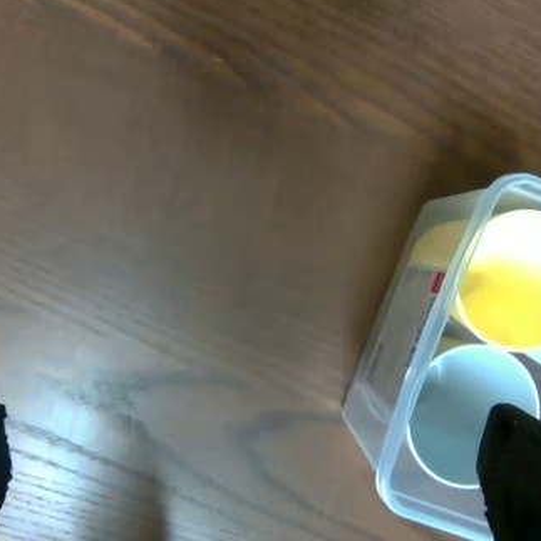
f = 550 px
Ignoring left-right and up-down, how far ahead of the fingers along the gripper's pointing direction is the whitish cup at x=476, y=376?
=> Close to 6.1 inches.
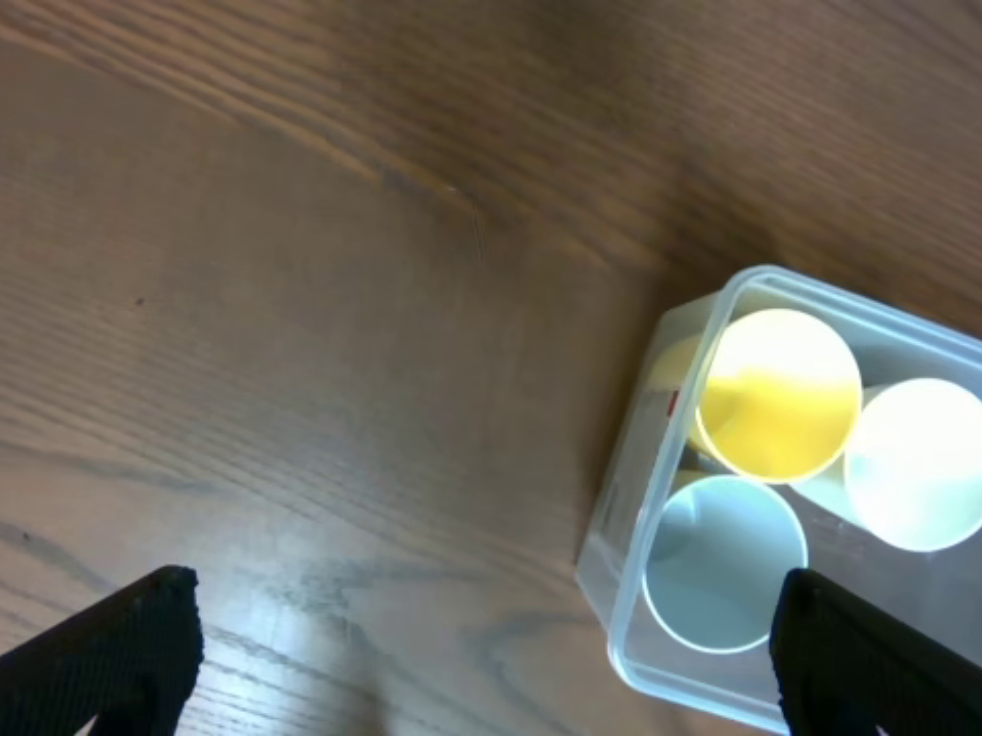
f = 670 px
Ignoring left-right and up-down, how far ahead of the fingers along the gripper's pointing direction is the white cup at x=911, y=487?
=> Close to 6.6 inches.
